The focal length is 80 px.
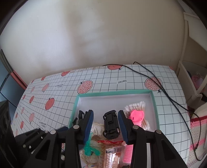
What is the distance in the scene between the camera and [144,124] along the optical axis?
0.483ft

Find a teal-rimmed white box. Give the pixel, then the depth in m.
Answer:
(76, 107), 0.233 m

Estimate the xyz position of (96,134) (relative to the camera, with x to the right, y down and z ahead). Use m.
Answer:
(-0.017, 0.094, 0.154)

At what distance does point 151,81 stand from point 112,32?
25.5cm

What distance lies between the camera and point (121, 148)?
4.87 inches

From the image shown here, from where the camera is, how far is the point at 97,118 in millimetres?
212

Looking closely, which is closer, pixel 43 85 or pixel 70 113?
pixel 70 113

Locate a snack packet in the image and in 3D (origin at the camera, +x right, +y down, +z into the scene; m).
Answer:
[112,152], at (0.015, 0.117, 0.117)

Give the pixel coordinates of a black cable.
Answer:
[168,95]

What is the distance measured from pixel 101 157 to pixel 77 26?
1.537ft

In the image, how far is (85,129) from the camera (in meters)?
0.079

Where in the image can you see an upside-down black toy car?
[111,124]

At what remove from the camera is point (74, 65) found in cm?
47.0

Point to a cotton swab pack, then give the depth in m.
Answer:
[135, 107], 0.170 m

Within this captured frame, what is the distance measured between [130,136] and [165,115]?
17.1 cm

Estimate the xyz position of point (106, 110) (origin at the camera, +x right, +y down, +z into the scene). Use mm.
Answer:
(6, 56, 219)

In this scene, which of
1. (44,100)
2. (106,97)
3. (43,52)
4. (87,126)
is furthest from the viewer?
(43,52)

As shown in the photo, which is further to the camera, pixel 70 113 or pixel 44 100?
pixel 44 100

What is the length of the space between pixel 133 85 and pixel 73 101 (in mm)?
219

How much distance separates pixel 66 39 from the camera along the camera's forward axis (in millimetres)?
322

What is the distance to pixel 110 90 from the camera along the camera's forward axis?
263mm

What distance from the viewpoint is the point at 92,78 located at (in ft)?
1.058
